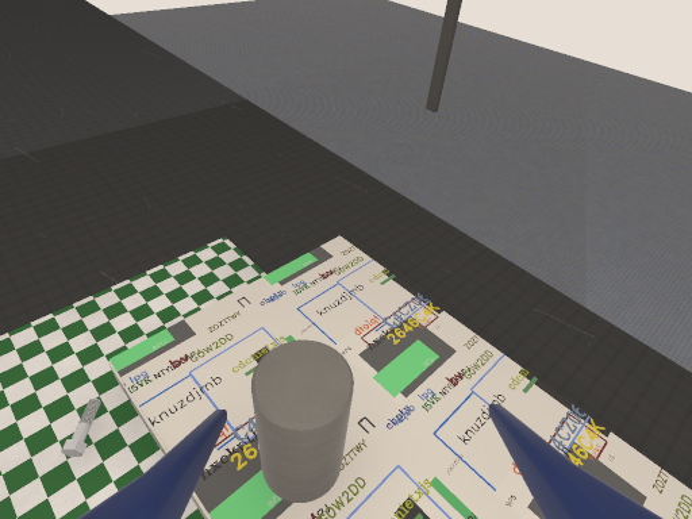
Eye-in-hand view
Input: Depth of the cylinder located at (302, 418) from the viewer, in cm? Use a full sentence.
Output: Measured from the camera, the cylinder located at (302, 418) is 11.8cm away.
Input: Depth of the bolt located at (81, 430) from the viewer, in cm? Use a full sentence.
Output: Measured from the camera, the bolt located at (81, 430) is 17.7cm away.
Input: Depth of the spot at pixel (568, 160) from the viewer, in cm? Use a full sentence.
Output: Measured from the camera, the spot at pixel (568, 160) is 243.7cm away.
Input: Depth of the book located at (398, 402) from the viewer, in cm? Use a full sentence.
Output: Measured from the camera, the book located at (398, 402) is 18.6cm away.
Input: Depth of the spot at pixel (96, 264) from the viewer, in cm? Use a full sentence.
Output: Measured from the camera, the spot at pixel (96, 264) is 25.8cm away.
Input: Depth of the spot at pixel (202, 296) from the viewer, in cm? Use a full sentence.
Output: Measured from the camera, the spot at pixel (202, 296) is 24.4cm away.
